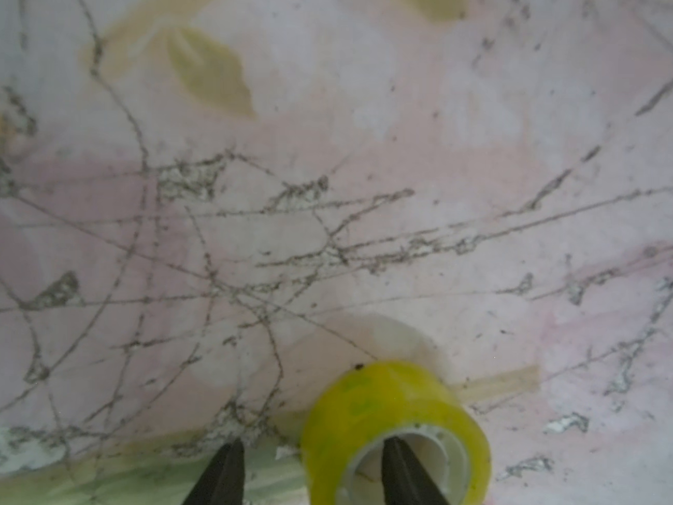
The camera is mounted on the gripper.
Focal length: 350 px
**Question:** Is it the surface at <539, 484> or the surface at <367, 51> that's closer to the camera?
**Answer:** the surface at <367, 51>

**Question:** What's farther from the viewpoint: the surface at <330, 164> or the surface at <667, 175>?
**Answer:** the surface at <667, 175>

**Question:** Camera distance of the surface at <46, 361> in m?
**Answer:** approx. 0.076 metres

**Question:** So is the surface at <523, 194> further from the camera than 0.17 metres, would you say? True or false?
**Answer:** false

